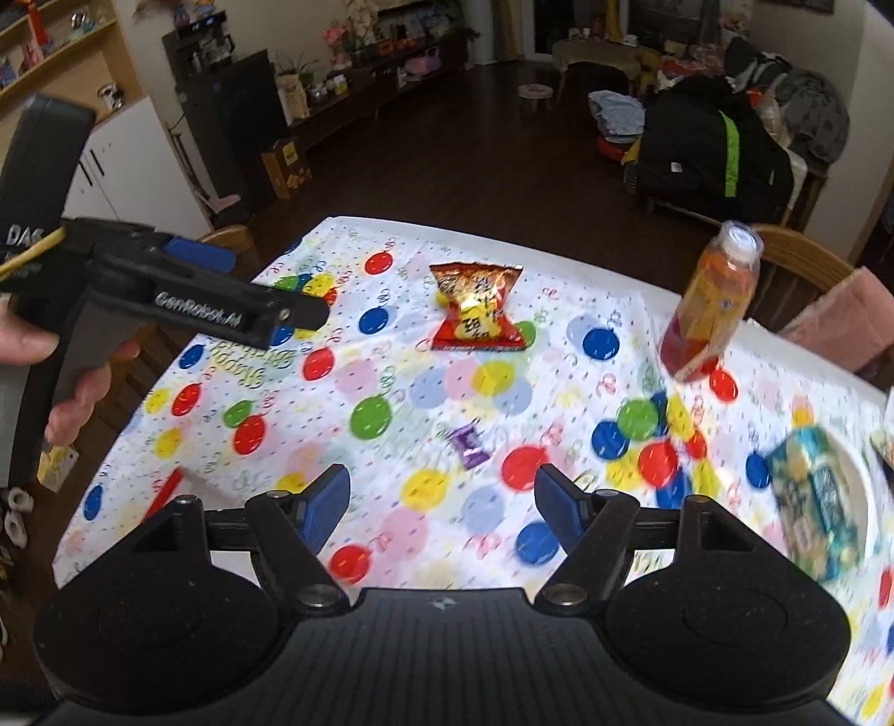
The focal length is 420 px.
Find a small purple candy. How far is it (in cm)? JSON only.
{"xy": [469, 439], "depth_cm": 40.5}
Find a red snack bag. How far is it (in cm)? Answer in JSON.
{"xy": [475, 307], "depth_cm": 44.5}
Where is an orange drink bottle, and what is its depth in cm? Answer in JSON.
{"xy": [710, 307], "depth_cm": 33.1}
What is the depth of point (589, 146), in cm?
221.1
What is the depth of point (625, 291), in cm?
49.9
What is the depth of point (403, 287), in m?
0.546
